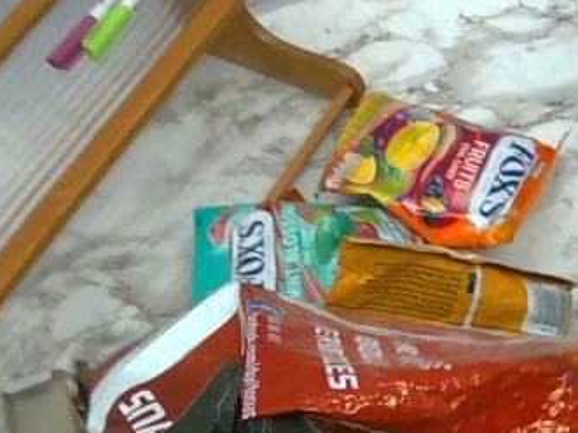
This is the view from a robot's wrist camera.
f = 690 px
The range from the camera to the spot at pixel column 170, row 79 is 42 centimetres.
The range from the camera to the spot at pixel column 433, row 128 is 52 centimetres.
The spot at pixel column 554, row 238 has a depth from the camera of 50 centimetres.
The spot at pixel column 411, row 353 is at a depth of 13 centimetres.
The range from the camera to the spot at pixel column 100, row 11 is 45 centimetres.
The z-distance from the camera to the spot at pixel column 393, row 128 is 53 centimetres.
